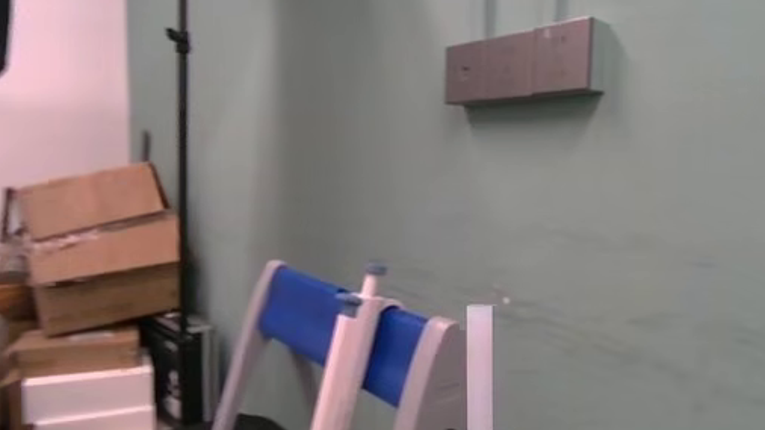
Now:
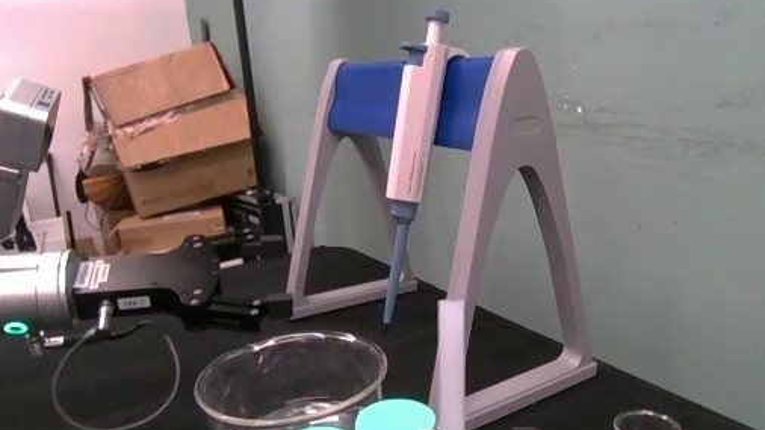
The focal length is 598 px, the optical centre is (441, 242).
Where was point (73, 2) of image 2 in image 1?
[9, 101]
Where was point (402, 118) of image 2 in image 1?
[333, 366]
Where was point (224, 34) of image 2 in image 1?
[164, 149]
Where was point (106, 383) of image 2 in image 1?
out of view
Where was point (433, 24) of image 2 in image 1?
[369, 278]
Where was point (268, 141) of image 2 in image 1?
[196, 264]
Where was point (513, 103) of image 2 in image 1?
[439, 374]
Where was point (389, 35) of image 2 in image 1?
[329, 191]
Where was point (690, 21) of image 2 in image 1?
[607, 242]
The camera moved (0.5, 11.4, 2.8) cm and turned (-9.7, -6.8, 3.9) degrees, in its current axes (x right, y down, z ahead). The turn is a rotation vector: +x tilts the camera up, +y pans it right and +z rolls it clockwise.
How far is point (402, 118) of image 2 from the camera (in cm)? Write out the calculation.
Same point in image 1: (333, 366)
Lens distortion: small
Corrected for the turn = (333, 366) rotated by (9.7, 6.8, -3.9) degrees = (412, 266)
Parallax in y = 266 - 118 = 148 px
Pixels from centre = 266 - 242 = 24 px
Depth = (focal length * move down - pixels from centre * move ahead) / parallax = (598 * 11.4 - 24 * 2.8) / 148 = (6817.2 - 67.2) / 148 = 6750 / 148 = 45.6 cm
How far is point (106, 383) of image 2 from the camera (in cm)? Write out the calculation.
Same point in image 1: out of view, so can't triangulate
Depth by eye ≈ 53.9 cm
